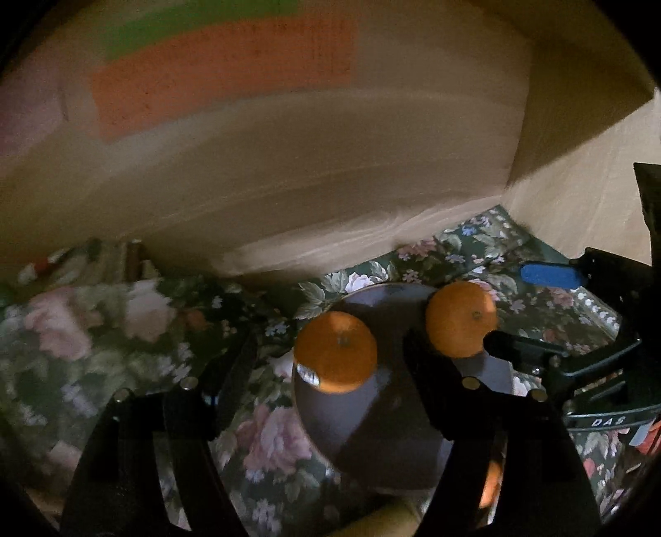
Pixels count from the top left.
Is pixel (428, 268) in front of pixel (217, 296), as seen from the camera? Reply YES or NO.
NO
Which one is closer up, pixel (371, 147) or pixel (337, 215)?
Closer: pixel (371, 147)
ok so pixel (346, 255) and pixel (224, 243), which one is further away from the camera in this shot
Pixel (346, 255), I'd say.
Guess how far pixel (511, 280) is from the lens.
27.7 cm, roughly.
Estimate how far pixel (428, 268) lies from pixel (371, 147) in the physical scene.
They're about 15.8 cm apart.
